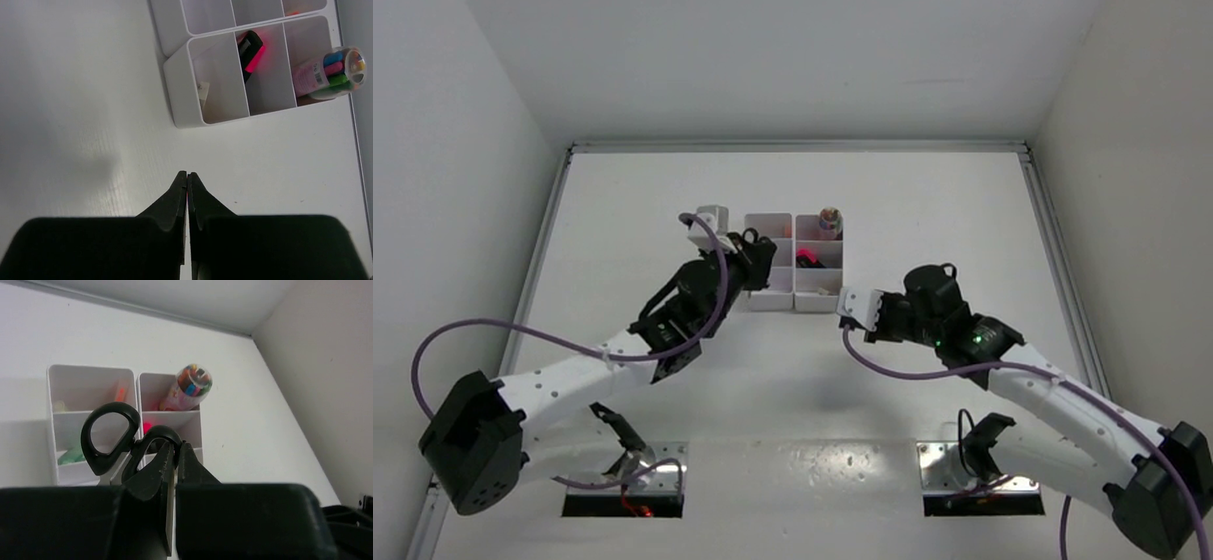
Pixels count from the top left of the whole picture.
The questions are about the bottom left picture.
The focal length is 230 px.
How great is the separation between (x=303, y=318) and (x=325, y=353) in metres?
0.138

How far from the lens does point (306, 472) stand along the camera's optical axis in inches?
23.43

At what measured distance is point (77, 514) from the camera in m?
0.032

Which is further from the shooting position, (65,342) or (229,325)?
(229,325)

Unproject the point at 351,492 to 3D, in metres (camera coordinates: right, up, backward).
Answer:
(0.466, -0.207, -0.646)

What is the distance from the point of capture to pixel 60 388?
0.890 ft

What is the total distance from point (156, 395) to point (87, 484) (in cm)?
16.1

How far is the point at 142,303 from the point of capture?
1.997ft

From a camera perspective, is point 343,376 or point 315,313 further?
point 315,313

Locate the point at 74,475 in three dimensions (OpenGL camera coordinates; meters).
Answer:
(-0.138, -0.066, -0.274)

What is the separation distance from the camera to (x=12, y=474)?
0.285 m

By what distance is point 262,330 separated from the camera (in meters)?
0.851

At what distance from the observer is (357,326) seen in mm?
610

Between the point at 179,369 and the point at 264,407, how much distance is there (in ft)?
0.884

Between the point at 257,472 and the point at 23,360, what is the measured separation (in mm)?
490

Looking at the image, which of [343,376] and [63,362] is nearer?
[63,362]

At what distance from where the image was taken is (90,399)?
30.9 centimetres
